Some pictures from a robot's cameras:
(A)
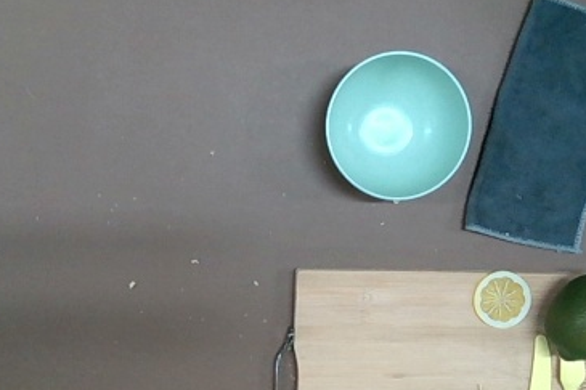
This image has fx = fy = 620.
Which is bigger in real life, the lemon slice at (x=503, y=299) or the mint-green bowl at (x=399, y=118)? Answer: mint-green bowl
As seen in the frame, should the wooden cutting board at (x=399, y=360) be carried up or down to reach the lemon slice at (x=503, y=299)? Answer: up
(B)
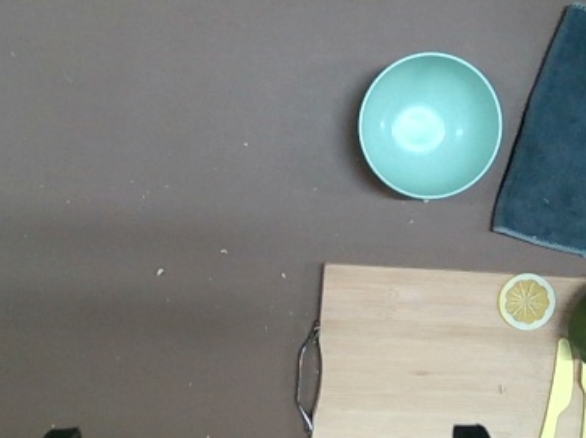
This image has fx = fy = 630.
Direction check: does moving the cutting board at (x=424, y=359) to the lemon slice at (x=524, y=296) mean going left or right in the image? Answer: right
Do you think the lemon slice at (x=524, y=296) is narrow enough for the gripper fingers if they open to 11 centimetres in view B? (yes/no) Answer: yes
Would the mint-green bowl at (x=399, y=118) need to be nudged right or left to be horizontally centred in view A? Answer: left
